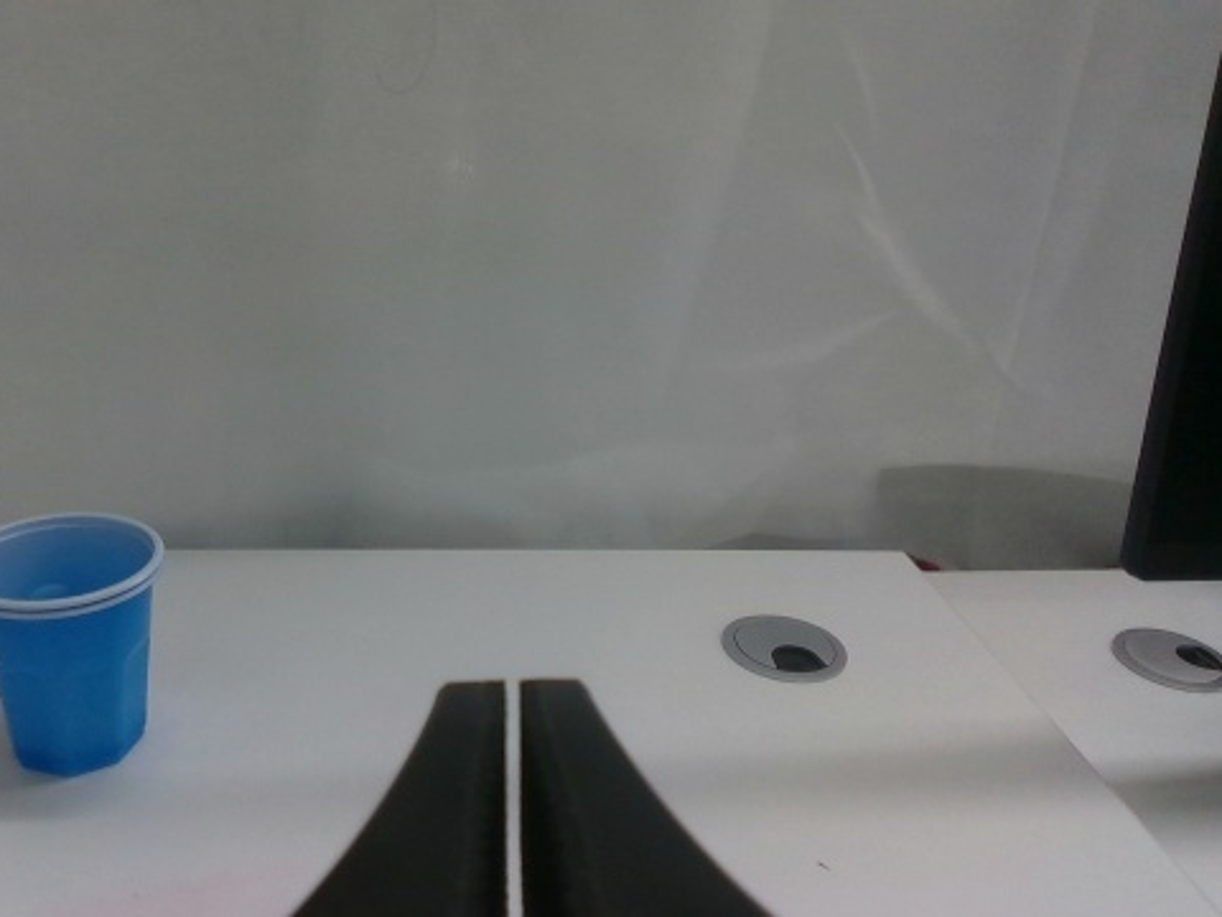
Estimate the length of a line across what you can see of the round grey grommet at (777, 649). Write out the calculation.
True size ≈ 5.7 cm
Endpoints: (724, 649), (843, 649)
Size in the image = 843 - 724 = 119 px
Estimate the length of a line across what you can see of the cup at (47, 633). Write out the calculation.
True size ≈ 9.3 cm
Endpoints: (33, 767), (61, 516)
Size in the image = √((61 - 33)² + (767 - 516)²) = 253 px
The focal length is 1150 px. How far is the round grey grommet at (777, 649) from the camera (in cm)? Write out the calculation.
Distance from the camera = focal length × true size / size in the image = 1150 × 5.7 / 119 = 55.1 cm
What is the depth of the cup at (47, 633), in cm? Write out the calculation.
Distance from the camera = focal length × true size / size in the image = 1150 × 9.3 / 253 = 42.3 cm
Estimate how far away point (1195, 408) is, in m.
0.402
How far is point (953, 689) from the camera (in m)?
0.512
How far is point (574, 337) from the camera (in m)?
0.607
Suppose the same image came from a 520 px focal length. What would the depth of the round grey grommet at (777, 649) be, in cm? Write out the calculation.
Distance from the camera = focal length × true size / size in the image = 520 × 5.7 / 119 = 24.9 cm
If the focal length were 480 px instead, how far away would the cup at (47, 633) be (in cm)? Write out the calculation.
Distance from the camera = focal length × true size / size in the image = 480 × 9.3 / 253 = 17.6 cm
